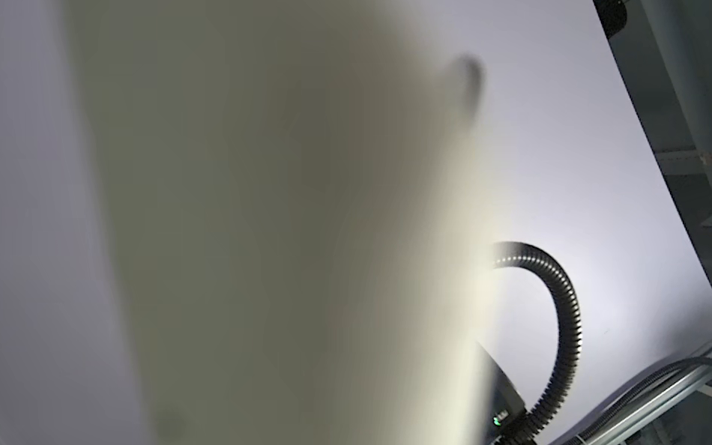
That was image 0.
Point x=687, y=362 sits 796mm from the camera.
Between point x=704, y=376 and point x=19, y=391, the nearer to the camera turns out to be point x=19, y=391.
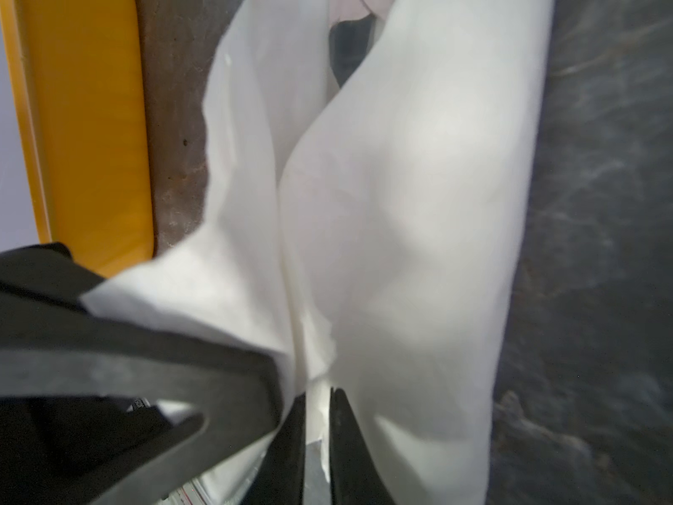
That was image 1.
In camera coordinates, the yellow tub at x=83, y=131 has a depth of 167mm.
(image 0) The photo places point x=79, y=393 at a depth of 595mm.
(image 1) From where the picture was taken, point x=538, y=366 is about 73mm away.
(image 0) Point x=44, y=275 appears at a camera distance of 585mm.
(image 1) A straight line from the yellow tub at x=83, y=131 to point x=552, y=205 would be 241mm long.
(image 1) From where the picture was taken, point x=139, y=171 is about 202mm away.
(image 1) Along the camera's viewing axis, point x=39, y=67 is 145mm out.
